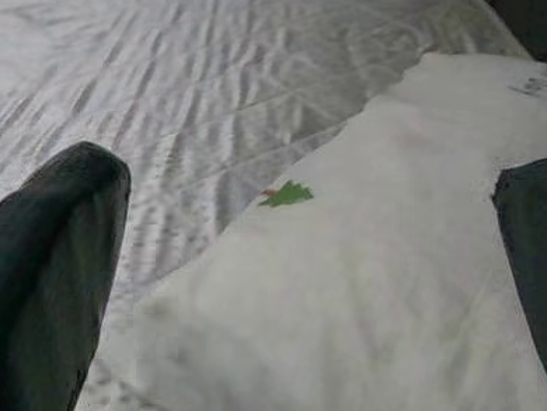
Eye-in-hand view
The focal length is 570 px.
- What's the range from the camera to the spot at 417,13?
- 1092 mm.
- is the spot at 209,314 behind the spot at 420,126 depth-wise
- No.
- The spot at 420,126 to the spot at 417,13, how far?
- 696 mm.
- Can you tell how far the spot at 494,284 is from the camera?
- 354 mm.
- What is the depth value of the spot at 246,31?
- 956 mm.
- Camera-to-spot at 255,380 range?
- 359 mm.
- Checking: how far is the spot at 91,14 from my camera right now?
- 953 mm.
